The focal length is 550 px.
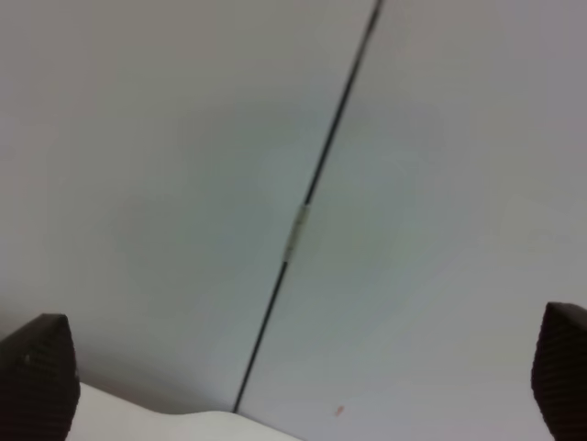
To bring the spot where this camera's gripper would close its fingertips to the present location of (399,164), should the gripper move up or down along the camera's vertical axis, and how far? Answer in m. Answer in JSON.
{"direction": "up", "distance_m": 0.061}

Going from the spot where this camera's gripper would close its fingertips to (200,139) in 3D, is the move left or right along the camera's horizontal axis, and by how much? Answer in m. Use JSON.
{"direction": "left", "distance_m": 0.055}

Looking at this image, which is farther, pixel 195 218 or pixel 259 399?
pixel 259 399

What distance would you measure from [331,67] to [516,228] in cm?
12.6

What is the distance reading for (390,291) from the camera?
1.075ft

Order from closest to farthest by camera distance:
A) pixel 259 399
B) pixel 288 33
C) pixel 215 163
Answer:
1. pixel 288 33
2. pixel 215 163
3. pixel 259 399

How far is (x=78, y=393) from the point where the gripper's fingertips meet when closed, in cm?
5.2

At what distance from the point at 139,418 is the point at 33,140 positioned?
199mm

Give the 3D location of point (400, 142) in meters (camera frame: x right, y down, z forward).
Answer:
(0.056, -0.042, 0.285)

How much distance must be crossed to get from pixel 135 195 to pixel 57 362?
23.0 centimetres

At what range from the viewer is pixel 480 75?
0.856 feet

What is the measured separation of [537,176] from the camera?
28.0cm

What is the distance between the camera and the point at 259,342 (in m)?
0.38

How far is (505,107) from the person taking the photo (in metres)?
0.27

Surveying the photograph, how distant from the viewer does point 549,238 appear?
28.8cm

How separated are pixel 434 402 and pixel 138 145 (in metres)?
0.25

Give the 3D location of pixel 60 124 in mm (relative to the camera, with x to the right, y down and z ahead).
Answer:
(-135, -58, 325)

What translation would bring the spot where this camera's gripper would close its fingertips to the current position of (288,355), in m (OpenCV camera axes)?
(-0.007, 0.058, 0.256)

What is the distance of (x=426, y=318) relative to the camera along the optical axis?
0.33 m

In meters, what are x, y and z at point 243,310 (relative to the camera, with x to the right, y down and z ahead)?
(-0.032, 0.057, 0.364)

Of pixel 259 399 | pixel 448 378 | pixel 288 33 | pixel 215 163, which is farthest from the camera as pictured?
pixel 259 399

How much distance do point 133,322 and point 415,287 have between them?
200 millimetres

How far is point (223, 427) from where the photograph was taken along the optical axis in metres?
0.40

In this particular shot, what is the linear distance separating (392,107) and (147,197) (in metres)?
0.15

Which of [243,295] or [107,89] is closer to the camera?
[107,89]

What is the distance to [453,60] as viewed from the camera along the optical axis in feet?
0.85

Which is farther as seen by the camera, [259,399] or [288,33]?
[259,399]
